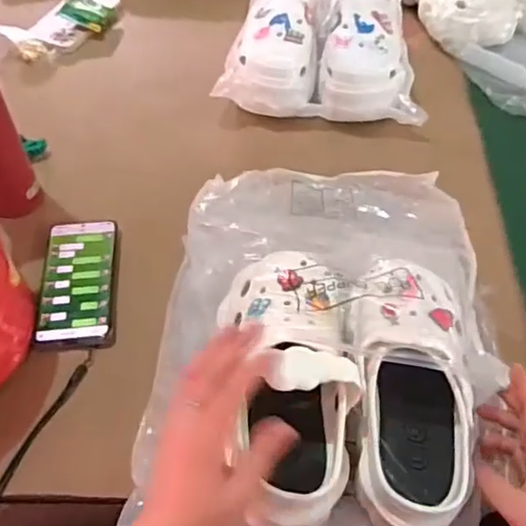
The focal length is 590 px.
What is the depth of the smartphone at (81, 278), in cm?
63.6
